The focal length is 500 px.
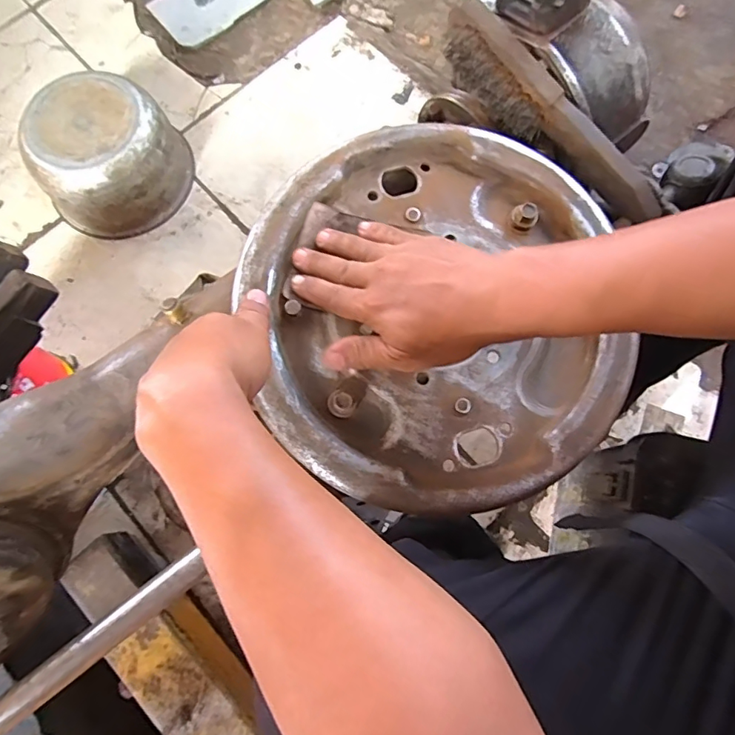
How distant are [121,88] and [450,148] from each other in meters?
0.578

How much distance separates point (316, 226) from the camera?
0.397 metres

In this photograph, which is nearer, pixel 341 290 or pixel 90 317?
pixel 341 290

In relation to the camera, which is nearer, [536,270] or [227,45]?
[536,270]

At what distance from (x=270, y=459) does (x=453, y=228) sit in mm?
258

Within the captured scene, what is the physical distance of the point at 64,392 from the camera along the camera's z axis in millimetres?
386

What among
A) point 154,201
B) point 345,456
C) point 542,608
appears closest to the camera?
point 542,608

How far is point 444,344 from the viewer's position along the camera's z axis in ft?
1.033

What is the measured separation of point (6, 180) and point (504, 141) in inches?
32.76

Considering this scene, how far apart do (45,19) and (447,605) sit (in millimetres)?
1177

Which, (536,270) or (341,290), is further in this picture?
(341,290)

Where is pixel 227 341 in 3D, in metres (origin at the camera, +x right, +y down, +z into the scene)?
(-0.075, -0.014, 0.267)

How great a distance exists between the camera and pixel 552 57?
404 mm

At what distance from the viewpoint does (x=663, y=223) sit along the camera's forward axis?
0.882ft

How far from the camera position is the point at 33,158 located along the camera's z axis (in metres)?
0.699

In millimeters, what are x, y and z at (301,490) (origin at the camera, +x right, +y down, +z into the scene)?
(-30, 56, 224)

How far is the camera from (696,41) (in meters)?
0.861

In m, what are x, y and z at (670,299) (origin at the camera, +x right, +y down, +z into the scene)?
(0.158, -0.035, 0.260)

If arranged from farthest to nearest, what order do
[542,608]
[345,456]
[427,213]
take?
[427,213] → [345,456] → [542,608]

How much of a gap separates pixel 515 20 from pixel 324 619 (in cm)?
47.2

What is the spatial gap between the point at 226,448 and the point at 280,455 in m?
0.026

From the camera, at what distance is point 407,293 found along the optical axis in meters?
0.316

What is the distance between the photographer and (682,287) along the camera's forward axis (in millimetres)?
253
